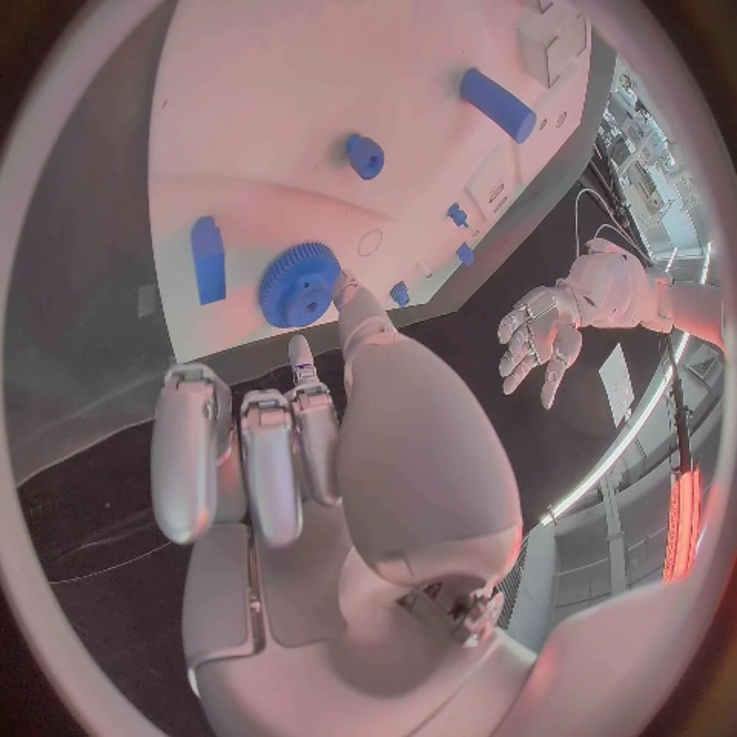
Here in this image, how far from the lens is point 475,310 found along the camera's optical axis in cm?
86.2

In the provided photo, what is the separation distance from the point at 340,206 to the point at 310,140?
0.04m

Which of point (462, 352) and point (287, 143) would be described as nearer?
point (287, 143)

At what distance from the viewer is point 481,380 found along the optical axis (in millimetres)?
873

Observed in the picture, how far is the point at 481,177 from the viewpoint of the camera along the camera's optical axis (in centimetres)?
14.7

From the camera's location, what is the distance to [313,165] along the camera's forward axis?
0.260 feet

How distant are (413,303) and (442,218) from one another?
162 millimetres

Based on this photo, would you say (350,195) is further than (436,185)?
No

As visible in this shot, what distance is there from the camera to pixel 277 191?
8.1cm

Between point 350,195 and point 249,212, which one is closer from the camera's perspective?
point 249,212

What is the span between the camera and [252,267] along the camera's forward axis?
10.7 centimetres

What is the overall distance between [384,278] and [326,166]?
14.0 cm

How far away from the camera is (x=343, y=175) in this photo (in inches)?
3.65

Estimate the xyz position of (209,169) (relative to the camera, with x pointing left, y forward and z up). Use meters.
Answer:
(0.059, 0.053, 0.062)

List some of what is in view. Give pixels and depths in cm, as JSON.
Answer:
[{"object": "gear", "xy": [295, 283], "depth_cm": 11.9}]

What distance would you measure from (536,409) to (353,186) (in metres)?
1.10

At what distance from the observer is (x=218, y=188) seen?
6.2cm

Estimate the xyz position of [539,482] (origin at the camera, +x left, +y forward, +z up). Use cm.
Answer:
(-88.6, 75.0, -46.3)
